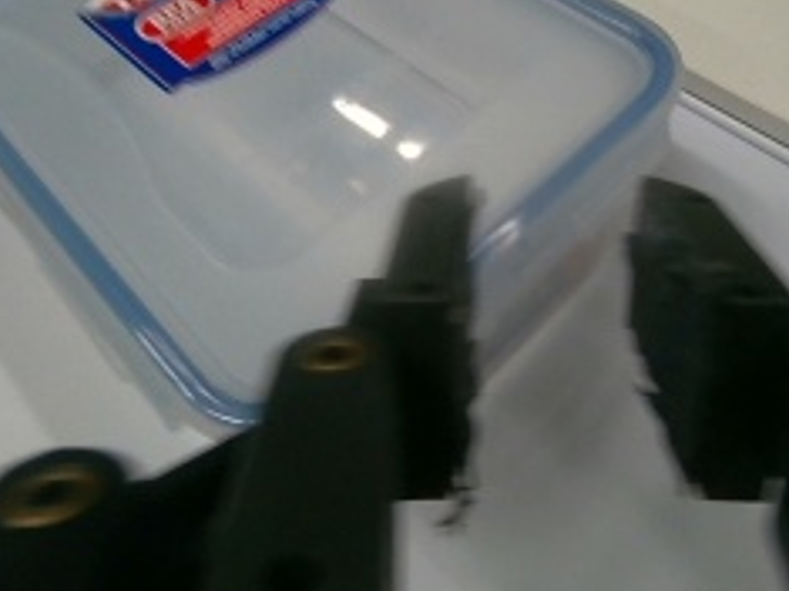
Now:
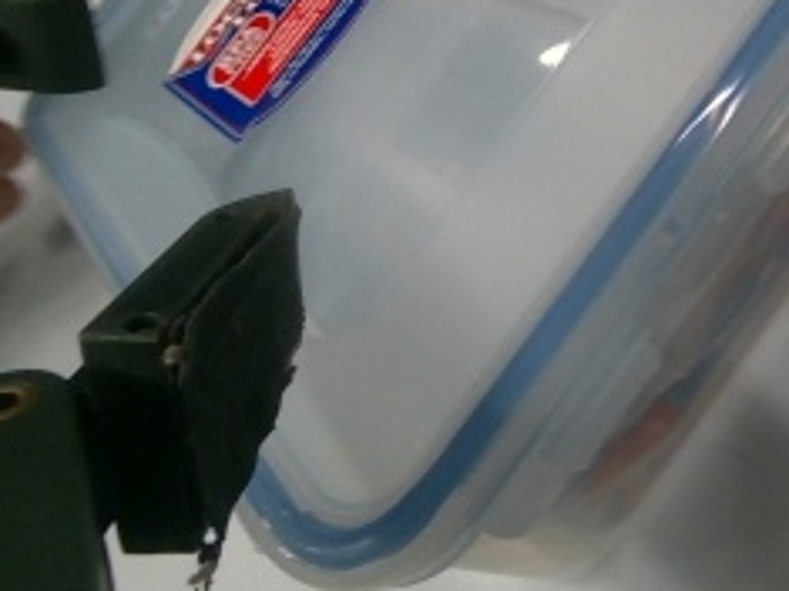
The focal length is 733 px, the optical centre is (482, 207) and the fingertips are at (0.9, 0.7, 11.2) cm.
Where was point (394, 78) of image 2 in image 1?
[326, 90]
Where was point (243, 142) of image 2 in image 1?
[176, 97]
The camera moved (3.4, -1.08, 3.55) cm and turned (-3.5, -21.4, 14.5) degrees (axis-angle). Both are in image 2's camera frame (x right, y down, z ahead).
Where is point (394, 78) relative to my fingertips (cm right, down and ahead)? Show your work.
Same point in image 1: (326, 90)
Lens distortion: small
Without the rotation = (326, 90) rotated by (3.5, 21.4, -14.5) degrees = (570, 54)
Shift in x = 570 - 394 = 176 px
Pixels from centre = 570 - 482 = 88 px
Depth = (focal length × move right - pixels from centre × move ahead) / shift = (733 × 3.4 - 88 × 3.55) / 176 = (2492.2 - 312.4) / 176 = 2179.8 / 176 = 12.4 cm
Right of the camera = (x - centre x) × depth / focal length = (394 - 482) × 12.4 / 733 = -1.5 cm
Down from the camera = (y - centre y) × depth / focal length = (78 - 207) × 12.4 / 733 = -2.2 cm
From the fingertips = (right, down, depth) - fingertips = (-1.5, -2.2, 12.4) - (0.9, 0.7, 11.2) = (-2.4, -2.9, 1.2) cm
Between the fingers? no
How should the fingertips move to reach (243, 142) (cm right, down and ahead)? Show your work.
Same point in image 1: (176, 97)
Lens distortion: small
Without the rotation = (176, 97) rotated by (3.5, 21.4, -14.5) degrees = (441, 103)
Shift in x = 441 - 243 = 198 px
Pixels from centre = 441 - 482 = -41 px
Depth = (focal length × move right - pixels from centre × move ahead) / shift = (733 × 3.4 - (-41) × 3.55) / 198 = (2492.2 - (-145.55)) / 198 = 2637.75 / 198 = 13.3 cm
Right of the camera = (x - centre x) × depth / focal length = (243 - 482) × 13.3 / 733 = -4.3 cm
Down from the camera = (y - centre y) × depth / focal length = (142 - 207) × 13.3 / 733 = -1.2 cm
From the fingertips = (right, down, depth) - fingertips = (-4.3, -1.2, 13.3) - (0.9, 0.7, 11.2) = (-5.2, -1.9, 2.1) cm
Between the fingers? no
